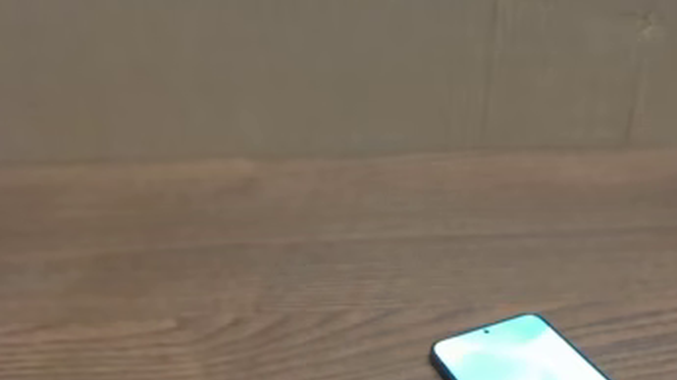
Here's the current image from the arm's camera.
| camera proximity the point at <136, 126> vs the point at <212, 208> | point at <212, 208> |
| camera depth of the cardboard wall at <328, 20> (inches) | 22.8 |
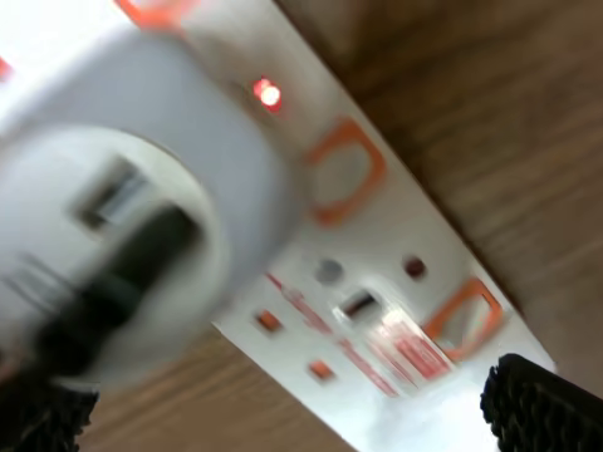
| camera proximity the white adapter at <106, 239> vs the socket at <403, 313> | white adapter |
| camera depth of the point at <19, 26> (inches) | 3.2 |
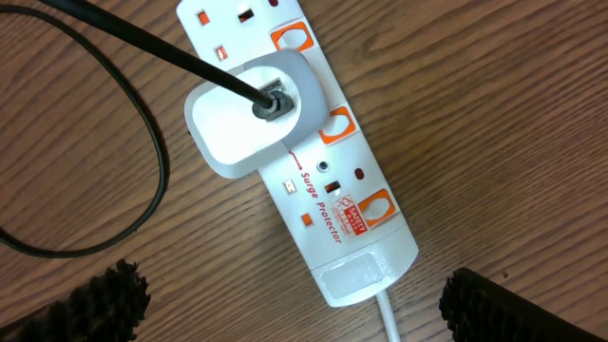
| camera proximity the socket at <313, 161> vs the rounded white adapter at <242, 114> | rounded white adapter |
| camera depth of the point at <196, 177> (inches) | 8.3 |
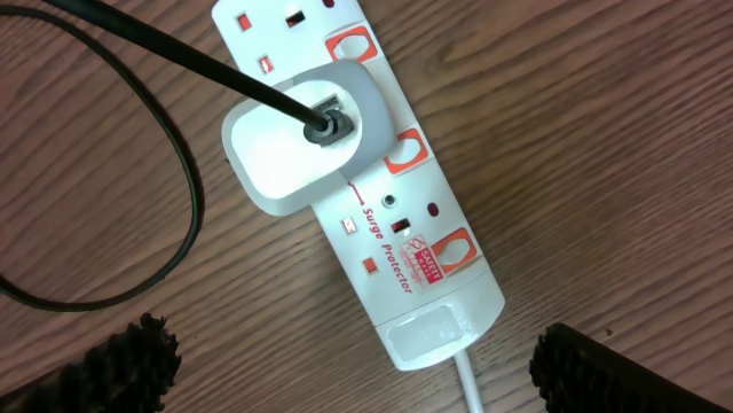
| camera proximity the white red-switched power strip at <418, 246> vs the point at <237, 277> | white red-switched power strip at <418, 246> |
| camera depth of the point at <451, 322> (inches) | 7.1 |
